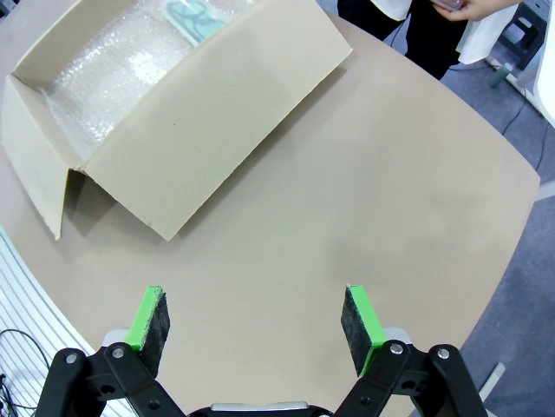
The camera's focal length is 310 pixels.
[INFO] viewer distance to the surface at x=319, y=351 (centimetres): 34
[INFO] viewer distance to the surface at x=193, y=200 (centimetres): 34
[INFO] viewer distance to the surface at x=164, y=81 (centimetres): 29
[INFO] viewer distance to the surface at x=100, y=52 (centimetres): 41
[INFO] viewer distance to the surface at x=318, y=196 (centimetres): 37
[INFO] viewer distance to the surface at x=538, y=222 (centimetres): 118
